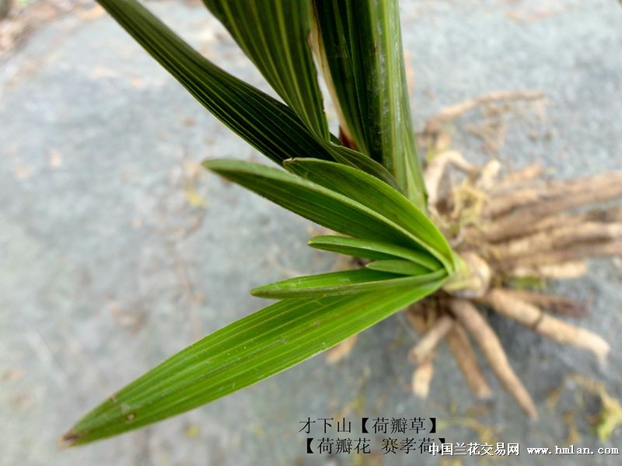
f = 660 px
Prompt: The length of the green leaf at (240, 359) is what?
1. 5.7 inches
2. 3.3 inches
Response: 2.

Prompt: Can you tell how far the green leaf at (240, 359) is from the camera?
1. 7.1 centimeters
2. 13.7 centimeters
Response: 2.

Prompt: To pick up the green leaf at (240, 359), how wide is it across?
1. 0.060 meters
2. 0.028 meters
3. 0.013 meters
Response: 3.

